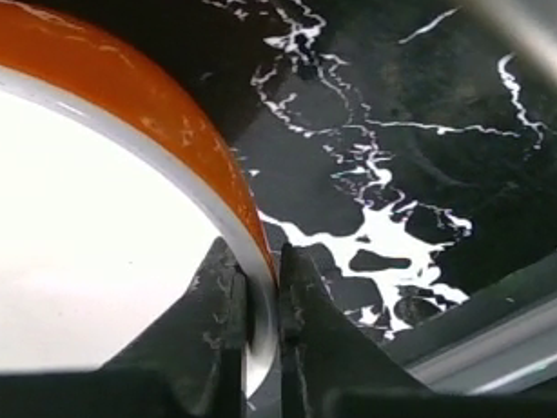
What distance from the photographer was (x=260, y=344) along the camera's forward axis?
0.133 metres

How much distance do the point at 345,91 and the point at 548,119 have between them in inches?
1.90

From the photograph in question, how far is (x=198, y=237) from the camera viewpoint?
0.156 meters

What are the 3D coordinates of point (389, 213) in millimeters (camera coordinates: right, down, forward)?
(30, 1, 191)

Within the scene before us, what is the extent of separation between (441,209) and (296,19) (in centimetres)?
6.9

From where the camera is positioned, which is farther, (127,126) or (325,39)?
(325,39)

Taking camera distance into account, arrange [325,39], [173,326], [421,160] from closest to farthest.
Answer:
1. [173,326]
2. [325,39]
3. [421,160]

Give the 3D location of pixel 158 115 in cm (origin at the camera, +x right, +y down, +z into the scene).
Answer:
(-2.0, -1.5, 11.6)

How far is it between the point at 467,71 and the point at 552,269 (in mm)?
86

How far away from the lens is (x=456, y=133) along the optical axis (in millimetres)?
169

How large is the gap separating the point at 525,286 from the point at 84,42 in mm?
159

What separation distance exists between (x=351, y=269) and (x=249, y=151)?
0.053 meters

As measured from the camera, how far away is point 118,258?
0.175m

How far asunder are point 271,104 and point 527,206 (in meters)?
0.074

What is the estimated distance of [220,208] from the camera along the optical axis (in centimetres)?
11.5

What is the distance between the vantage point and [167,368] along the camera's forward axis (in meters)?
0.081

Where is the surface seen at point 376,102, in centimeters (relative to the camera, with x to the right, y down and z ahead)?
(2.3, -2.5, 16.4)

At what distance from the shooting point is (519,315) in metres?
0.233

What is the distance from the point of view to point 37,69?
0.105 meters

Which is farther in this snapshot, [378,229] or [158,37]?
[378,229]

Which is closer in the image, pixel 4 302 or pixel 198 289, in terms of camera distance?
pixel 198 289

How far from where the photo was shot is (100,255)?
0.176 meters

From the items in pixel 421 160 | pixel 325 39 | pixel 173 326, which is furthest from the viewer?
pixel 421 160
